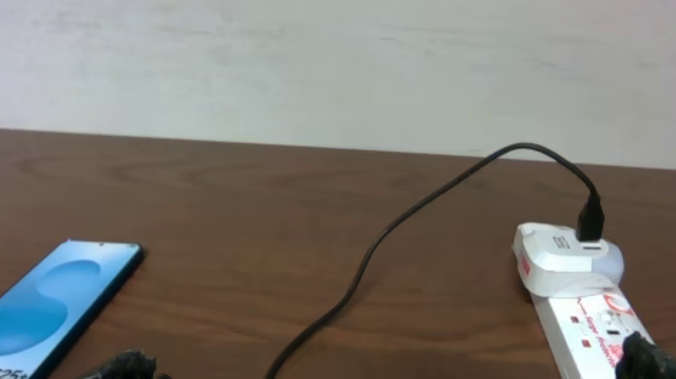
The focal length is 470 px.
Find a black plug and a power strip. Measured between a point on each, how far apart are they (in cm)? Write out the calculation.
Black plug: pixel (592, 218), depth ≈ 34.6 cm
Power strip: pixel (569, 269), depth ≈ 33.7 cm
Difference across the image ≈ 4.3 cm
Depth difference = 34.6 − 33.7 = 0.9 cm
Distance = √(difference across the image² + depth difference²) = √(4.3² + 0.9²) = 4.4 cm
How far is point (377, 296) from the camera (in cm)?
36.7
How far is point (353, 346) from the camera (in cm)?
32.2
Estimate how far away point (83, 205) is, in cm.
47.5
